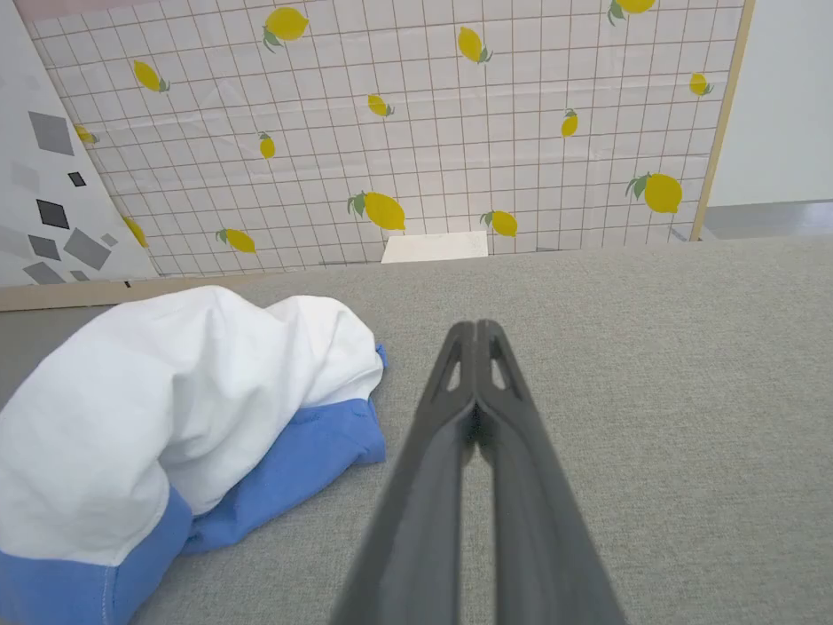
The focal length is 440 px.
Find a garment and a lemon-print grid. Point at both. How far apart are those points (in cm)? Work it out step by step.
Garment: at (190, 418), depth ~ 21.1 cm
Lemon-print grid: at (470, 154), depth ~ 89.0 cm
Gap across the image ~ 39.3 cm
Depth gap = 89.0 - 21.1 = 67.9 cm
Distance = sqrt(gap across the image**2 + depth gap**2) = sqrt(39.3**2 + 67.9**2) = 78.5 cm
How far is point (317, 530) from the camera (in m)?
0.234
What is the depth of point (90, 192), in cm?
93.2
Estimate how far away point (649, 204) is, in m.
0.949
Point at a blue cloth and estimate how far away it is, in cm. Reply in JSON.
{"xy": [67, 597], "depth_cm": 18.5}
